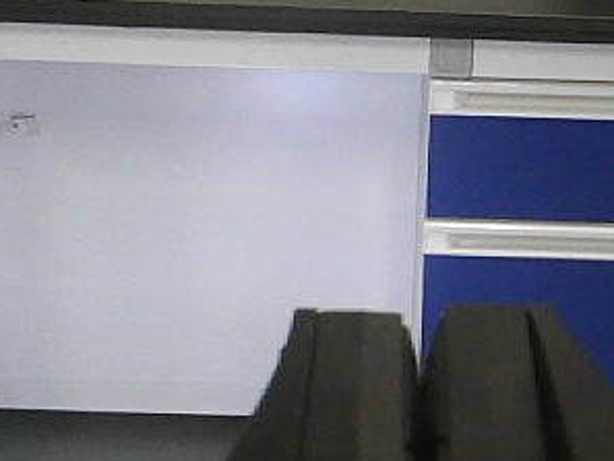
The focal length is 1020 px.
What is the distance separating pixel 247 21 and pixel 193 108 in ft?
1.445

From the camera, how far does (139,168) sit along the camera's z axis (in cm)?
136.0

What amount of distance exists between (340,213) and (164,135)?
24.8cm

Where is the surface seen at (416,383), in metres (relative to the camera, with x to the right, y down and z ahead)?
(0.011, 0.015, 0.103)

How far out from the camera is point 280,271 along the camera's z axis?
1406mm

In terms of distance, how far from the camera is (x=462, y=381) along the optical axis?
99 millimetres

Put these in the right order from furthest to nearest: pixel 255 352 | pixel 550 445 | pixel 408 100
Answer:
pixel 255 352
pixel 408 100
pixel 550 445

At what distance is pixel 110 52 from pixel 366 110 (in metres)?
0.446

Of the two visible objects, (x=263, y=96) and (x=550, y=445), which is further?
(x=263, y=96)

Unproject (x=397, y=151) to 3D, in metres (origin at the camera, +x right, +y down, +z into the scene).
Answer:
(0.116, -0.100, 1.308)

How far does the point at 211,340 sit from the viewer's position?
1.470 meters

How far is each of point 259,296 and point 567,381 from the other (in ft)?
4.378

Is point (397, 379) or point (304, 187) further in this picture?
point (304, 187)

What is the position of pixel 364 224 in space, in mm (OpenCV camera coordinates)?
(76, -8, 1359)

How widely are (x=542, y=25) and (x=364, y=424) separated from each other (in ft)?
2.654

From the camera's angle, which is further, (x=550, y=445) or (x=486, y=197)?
(x=486, y=197)

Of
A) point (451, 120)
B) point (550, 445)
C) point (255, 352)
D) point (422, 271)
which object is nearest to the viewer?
point (550, 445)

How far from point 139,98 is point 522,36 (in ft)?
1.970

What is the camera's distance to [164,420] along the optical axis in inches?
60.69

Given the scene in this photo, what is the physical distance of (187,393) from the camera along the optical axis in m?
1.520

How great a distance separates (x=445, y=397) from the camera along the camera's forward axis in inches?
3.84

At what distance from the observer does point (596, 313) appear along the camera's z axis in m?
0.994

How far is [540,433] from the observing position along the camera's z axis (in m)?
0.094
